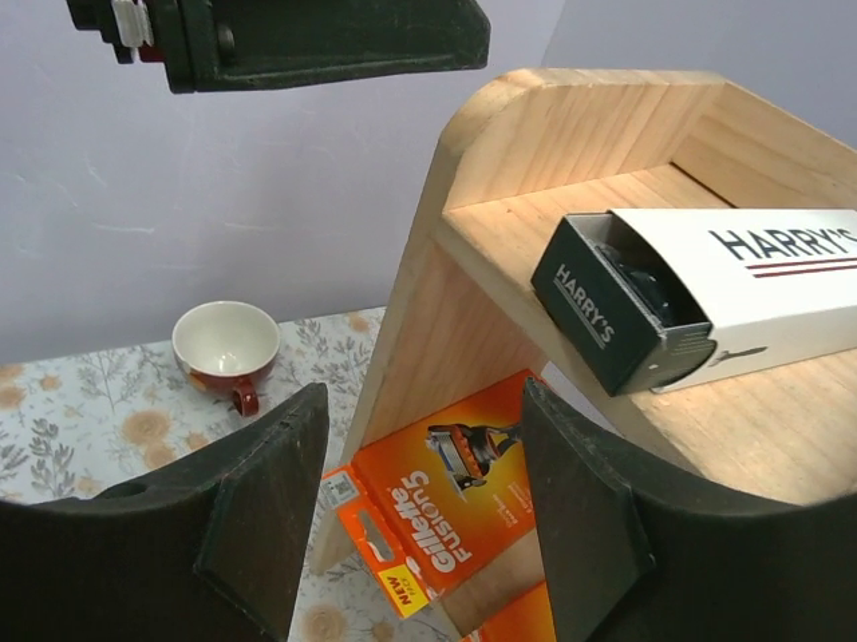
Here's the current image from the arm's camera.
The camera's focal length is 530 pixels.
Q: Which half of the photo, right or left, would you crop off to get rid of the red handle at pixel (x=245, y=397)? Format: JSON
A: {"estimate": "left"}
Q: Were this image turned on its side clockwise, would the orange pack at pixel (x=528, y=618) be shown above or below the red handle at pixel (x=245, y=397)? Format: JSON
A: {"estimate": "below"}
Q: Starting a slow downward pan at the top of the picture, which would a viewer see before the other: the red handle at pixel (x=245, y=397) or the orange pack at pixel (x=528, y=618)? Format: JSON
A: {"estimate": "the red handle"}
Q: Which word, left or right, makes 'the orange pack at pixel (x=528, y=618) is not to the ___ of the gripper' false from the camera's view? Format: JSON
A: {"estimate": "right"}
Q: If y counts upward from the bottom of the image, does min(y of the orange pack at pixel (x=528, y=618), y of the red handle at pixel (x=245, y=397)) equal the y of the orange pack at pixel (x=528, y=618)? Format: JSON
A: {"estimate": "yes"}
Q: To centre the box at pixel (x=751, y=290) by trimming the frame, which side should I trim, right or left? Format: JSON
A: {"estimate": "left"}
